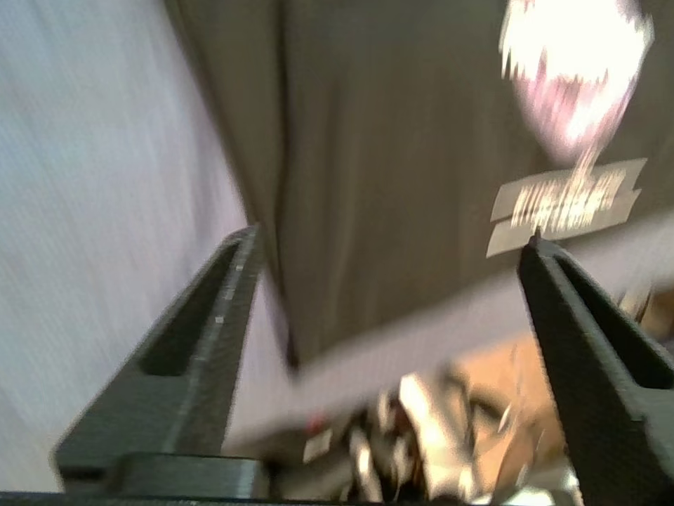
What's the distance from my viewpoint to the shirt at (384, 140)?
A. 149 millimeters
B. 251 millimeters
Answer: B. 251 millimeters
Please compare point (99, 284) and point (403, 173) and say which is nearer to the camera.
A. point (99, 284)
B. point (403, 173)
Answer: A. point (99, 284)
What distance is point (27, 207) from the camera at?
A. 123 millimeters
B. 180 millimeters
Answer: B. 180 millimeters
